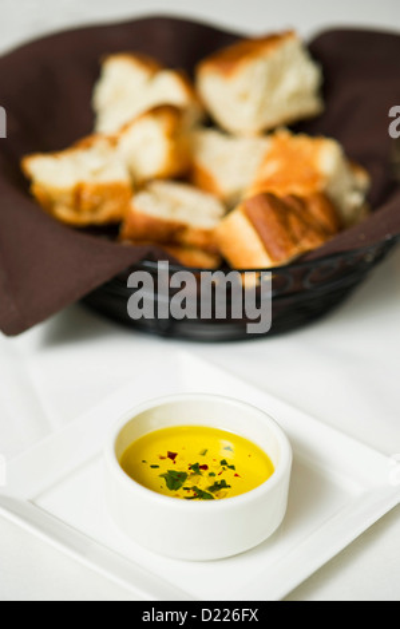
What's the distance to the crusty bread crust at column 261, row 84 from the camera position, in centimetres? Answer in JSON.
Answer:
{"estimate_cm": 86.4}
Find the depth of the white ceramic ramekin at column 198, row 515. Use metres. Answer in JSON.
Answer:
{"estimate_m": 0.521}
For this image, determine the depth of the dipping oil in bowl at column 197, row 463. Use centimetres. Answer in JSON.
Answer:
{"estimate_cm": 55.7}
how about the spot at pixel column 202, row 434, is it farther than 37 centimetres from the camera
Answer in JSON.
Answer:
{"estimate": true}
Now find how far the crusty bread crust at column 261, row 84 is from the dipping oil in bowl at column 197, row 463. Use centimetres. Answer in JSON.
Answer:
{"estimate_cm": 37.9}
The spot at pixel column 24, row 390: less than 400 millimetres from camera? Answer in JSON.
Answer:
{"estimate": false}
